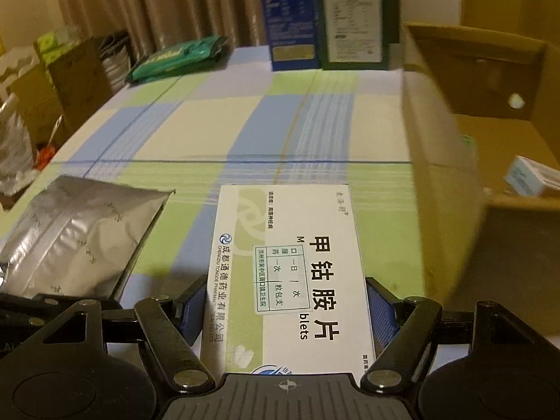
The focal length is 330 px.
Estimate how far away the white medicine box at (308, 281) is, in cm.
13.0
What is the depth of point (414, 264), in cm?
24.5
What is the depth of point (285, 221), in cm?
14.5
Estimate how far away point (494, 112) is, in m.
0.380
